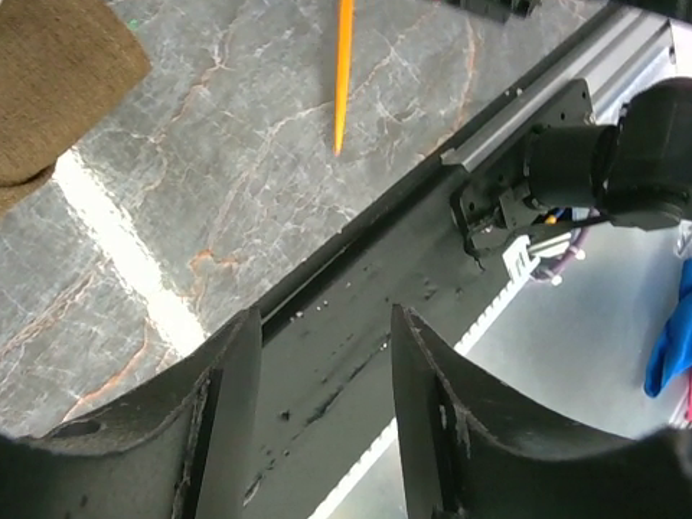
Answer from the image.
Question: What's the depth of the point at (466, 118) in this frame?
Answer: About 40.9 cm

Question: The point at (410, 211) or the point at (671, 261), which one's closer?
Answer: The point at (410, 211)

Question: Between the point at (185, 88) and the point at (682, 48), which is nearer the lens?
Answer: The point at (185, 88)

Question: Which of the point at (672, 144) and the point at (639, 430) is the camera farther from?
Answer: The point at (639, 430)

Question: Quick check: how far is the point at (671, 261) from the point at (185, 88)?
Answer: About 63.1 cm

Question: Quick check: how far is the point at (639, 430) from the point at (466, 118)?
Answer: About 48.4 cm

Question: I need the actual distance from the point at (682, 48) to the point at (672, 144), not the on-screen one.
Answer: About 37.2 cm

